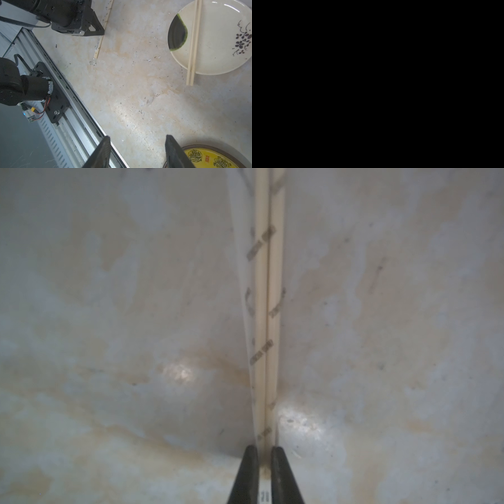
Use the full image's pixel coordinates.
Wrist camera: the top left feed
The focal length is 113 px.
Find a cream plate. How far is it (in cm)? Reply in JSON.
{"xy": [223, 24], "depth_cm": 21.8}
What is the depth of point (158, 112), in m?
0.232
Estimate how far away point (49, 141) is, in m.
0.302
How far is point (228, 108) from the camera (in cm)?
19.6
